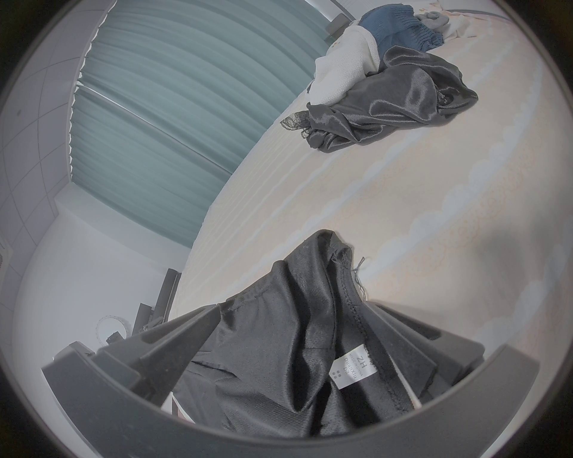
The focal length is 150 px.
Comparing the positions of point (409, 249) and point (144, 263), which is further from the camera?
point (144, 263)

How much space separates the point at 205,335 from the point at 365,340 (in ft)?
0.31

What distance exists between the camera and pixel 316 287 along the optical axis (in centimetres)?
11.6

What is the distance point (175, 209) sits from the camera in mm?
1823

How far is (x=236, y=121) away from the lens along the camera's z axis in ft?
3.98

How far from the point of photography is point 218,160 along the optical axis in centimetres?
146.5

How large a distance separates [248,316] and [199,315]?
0.12 metres

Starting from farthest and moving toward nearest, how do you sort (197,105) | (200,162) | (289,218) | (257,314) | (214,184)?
(214,184) → (200,162) → (197,105) → (289,218) → (257,314)

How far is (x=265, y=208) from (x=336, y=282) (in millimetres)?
213

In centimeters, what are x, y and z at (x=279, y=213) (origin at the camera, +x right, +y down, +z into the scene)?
(-1.1, -2.4, 23.9)

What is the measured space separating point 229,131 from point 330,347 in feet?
5.44

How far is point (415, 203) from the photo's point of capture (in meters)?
0.09

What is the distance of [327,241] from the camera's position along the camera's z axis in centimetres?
12.9

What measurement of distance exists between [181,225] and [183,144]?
3.899 feet

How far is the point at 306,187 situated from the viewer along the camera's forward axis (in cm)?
21.3

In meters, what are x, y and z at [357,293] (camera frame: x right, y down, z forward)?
(0.048, 0.044, 0.094)

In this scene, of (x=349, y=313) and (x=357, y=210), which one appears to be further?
(x=357, y=210)

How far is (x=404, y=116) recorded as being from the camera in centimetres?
10.6

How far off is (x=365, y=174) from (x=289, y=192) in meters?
0.13

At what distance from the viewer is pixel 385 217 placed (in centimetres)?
10.7

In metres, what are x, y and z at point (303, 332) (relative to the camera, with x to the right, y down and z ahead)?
(0.013, 0.080, 0.107)

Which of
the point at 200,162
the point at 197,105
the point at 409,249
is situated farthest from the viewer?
the point at 200,162

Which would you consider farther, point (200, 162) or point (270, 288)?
point (200, 162)
